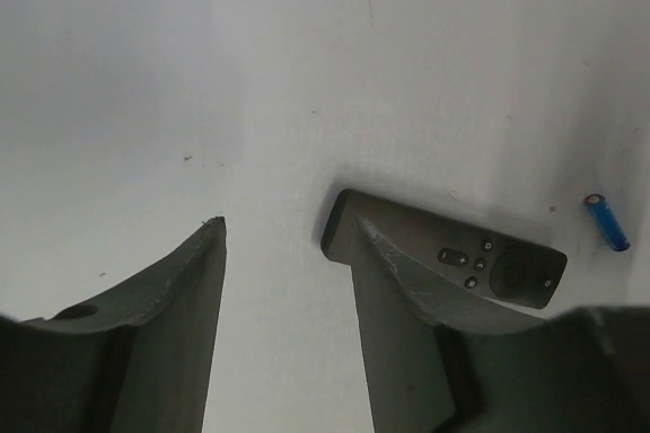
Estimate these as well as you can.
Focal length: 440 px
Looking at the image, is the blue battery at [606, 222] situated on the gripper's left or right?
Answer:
right
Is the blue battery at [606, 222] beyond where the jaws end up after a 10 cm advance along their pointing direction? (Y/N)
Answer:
N
